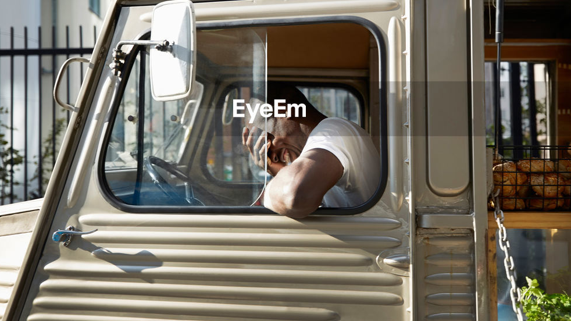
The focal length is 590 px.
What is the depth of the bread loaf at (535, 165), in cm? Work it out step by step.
Edges: (517, 165), (554, 165)
Physical size: about 15.7 cm
Size in pixels = 554 - 517 = 37 px
Distance from the camera = focal length * physical size / size in pixels = 590 * 15.7 / 37 = 250.4 cm
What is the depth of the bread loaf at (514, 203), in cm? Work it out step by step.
Edges: (500, 204), (525, 203)
Physical size: about 10.0 cm
Size in pixels = sqrt((525 - 500)^2 + (204 - 203)^2) = 25 px
Distance from the camera = focal length * physical size / size in pixels = 590 * 10.0 / 25 = 236.0 cm
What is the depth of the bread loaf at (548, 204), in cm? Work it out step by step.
Edges: (527, 204), (563, 204)
Physical size: about 15.0 cm
Size in pixels = 563 - 527 = 36 px
Distance from the camera = focal length * physical size / size in pixels = 590 * 15.0 / 36 = 245.8 cm
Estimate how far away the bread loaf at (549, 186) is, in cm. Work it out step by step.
Edges: (529, 182), (565, 182)
Physical size: about 14.9 cm
Size in pixels = 565 - 529 = 36 px
Distance from the camera = focal length * physical size / size in pixels = 590 * 14.9 / 36 = 244.2 cm
